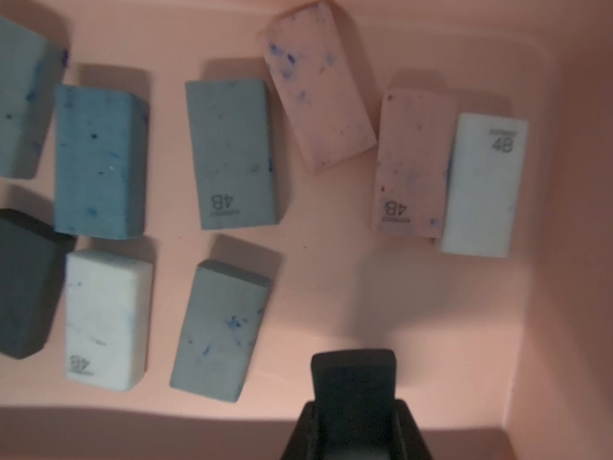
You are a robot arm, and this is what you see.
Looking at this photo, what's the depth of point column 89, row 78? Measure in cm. 11.4 centimeters, roughly.
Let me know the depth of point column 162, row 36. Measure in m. Its depth is about 0.109 meters.
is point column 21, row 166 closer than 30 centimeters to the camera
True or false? True.
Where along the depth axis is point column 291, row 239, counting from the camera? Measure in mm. Close to 114 millimeters.
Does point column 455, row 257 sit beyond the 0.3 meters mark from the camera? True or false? False.
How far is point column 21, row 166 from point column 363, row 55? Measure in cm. Best guess: 12.1 centimeters.
